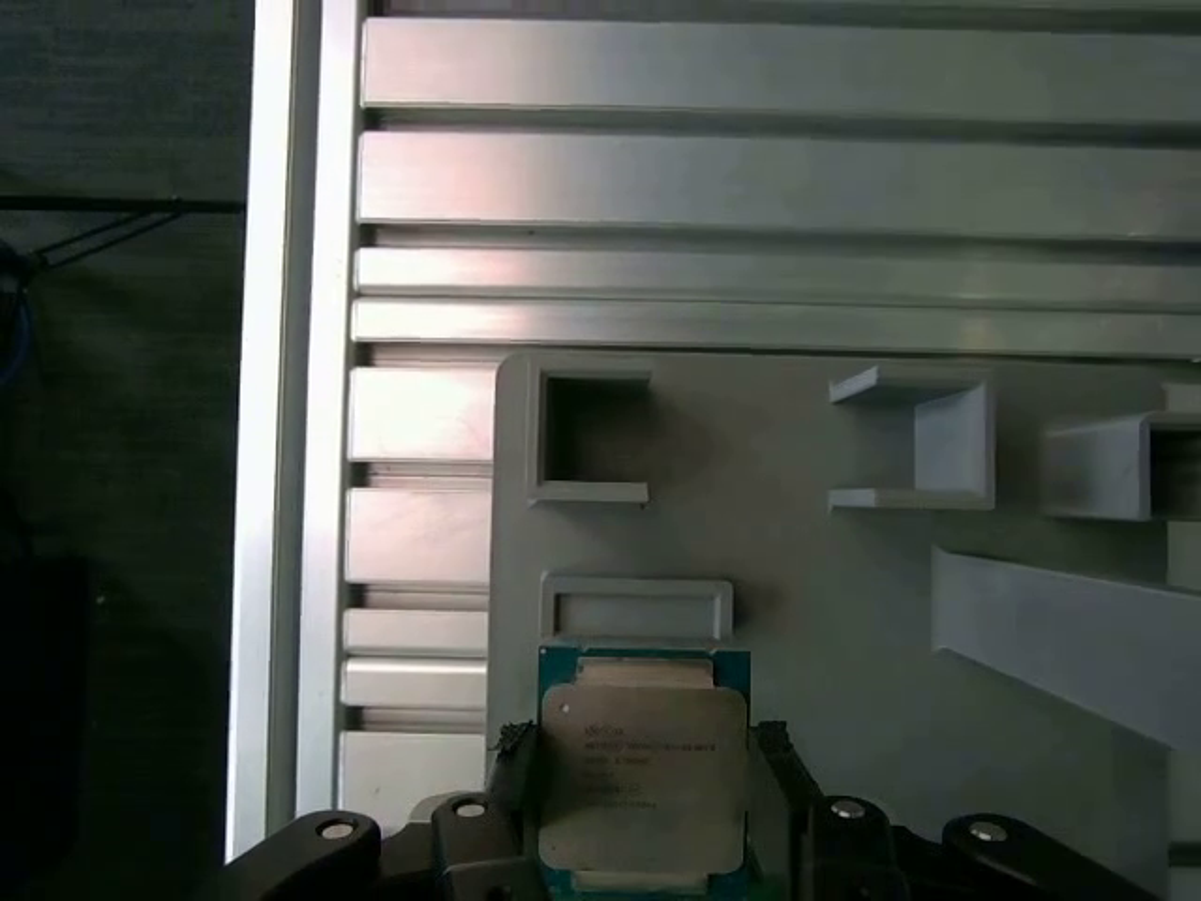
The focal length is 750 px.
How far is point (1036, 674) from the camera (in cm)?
18.4
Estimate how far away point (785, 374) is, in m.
0.24
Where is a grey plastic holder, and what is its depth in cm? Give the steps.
Location: (948, 398)
Edges: (912, 366), (912, 507)
Size in the image = 507 − 366 = 141 px
Real size ≈ 3.8 cm
Distance = focal length × real size / size in the image = 750 × 3.8 / 141 = 20.2 cm
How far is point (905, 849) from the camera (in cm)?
11.0
